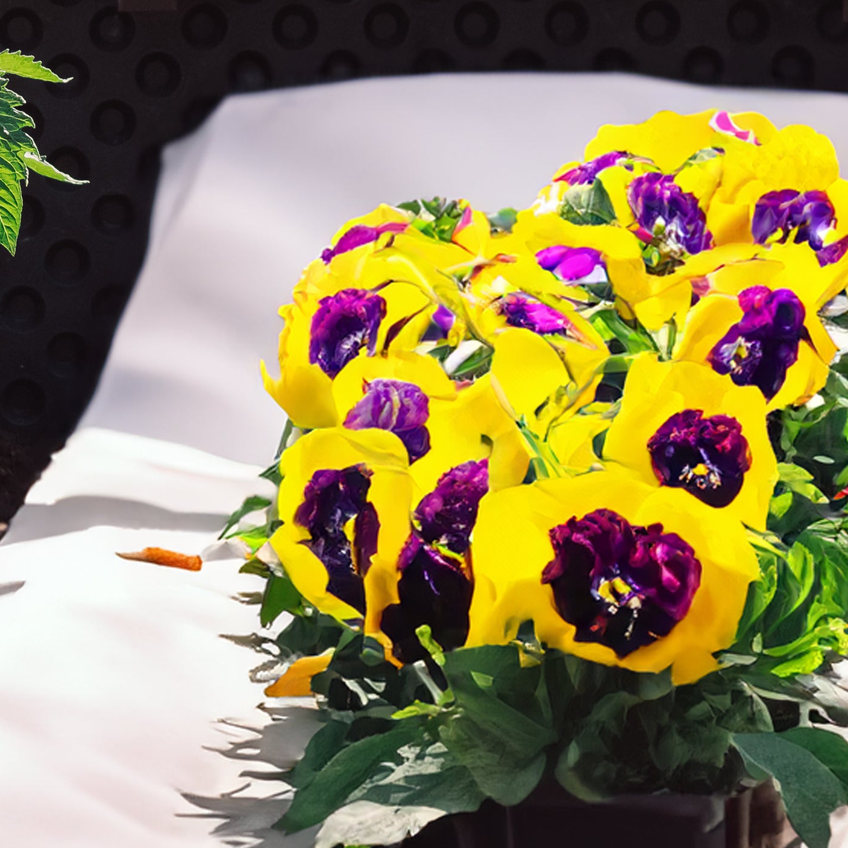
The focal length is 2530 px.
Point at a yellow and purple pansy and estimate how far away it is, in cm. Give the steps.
Position in the image: (610, 572)
Edges: (475, 551), (743, 593)
Size in pixels = √((743 - 475)² + (593 - 551)²) = 271 px
Actual size ≈ 6.7 cm
Depth = focal length · actual size / size in pixels = 2530 · 6.7 / 271 = 62.5 cm
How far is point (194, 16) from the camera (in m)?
1.102
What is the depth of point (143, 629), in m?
0.790
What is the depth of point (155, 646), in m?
0.784
